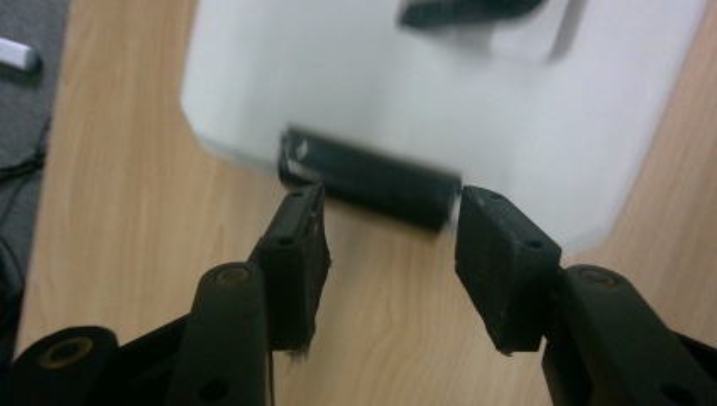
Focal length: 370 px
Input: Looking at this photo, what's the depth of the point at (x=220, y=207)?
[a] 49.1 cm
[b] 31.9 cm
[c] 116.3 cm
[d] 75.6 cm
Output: b
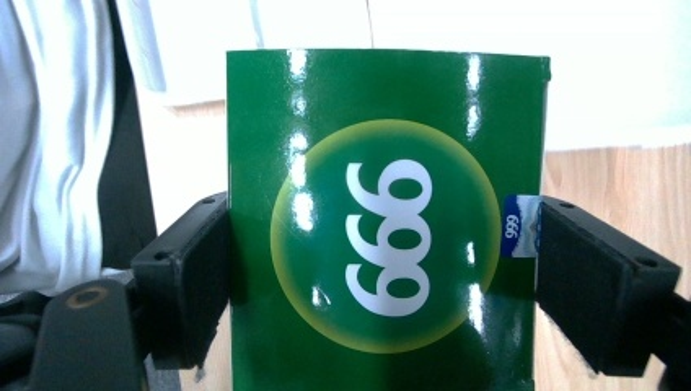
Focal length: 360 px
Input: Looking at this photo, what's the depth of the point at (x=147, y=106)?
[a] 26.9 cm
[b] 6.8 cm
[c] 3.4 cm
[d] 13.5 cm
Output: a
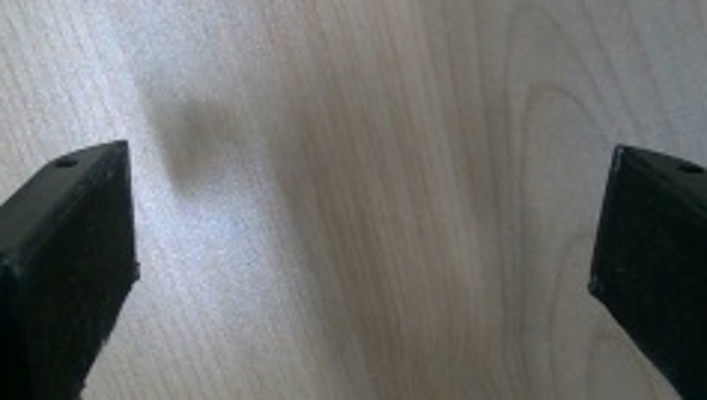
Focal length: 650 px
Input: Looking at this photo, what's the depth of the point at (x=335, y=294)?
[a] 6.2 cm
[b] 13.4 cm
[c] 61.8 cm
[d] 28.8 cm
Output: b
